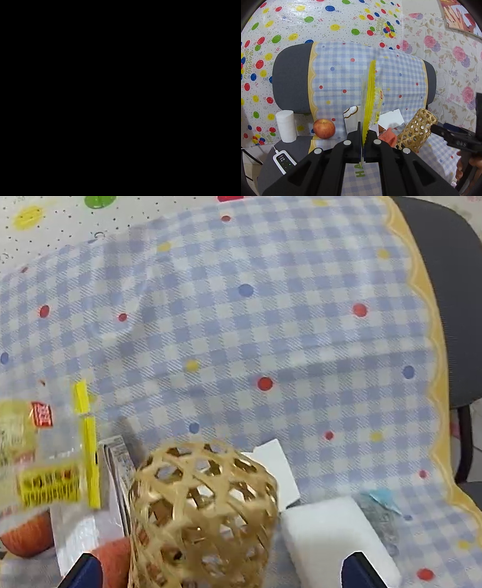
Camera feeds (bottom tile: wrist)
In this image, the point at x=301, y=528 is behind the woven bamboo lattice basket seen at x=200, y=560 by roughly 13 cm.
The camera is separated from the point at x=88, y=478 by 24 cm.
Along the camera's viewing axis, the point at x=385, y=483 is 35 cm out.
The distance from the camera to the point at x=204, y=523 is 12 cm.
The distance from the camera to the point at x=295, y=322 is 33 cm.
